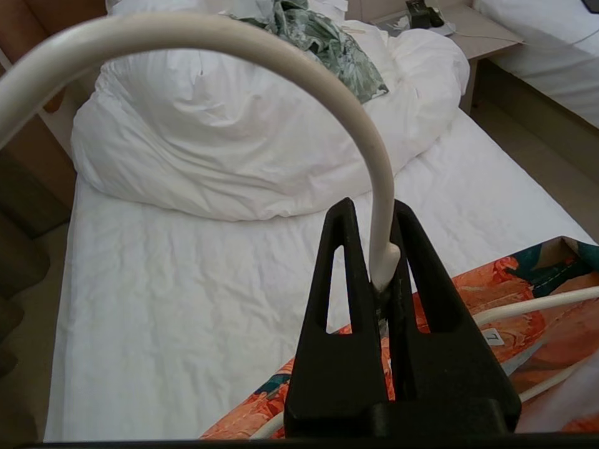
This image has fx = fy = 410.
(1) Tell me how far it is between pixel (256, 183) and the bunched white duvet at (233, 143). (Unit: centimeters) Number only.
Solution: 10.6
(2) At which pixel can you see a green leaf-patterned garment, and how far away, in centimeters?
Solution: (319, 43), 90.8 cm
